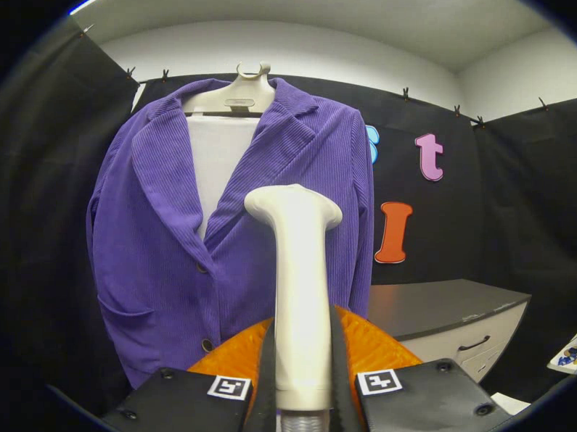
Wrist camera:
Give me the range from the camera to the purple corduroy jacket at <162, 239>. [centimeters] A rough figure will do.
28 cm
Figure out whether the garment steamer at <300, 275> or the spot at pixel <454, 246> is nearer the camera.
the garment steamer at <300, 275>
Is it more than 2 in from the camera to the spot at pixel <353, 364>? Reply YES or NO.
YES
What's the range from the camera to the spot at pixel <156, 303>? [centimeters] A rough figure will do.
27 cm
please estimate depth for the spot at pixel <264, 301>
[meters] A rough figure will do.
0.28 m
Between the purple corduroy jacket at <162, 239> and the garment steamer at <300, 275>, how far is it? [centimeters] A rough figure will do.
23 cm
